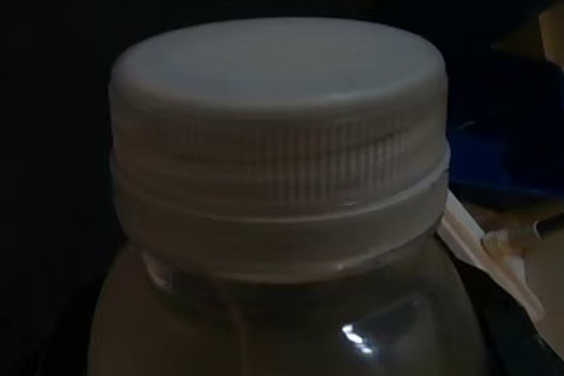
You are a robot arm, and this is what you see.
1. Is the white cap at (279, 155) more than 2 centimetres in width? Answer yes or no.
yes
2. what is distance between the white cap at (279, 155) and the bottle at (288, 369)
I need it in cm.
Just about 2.0 centimetres.
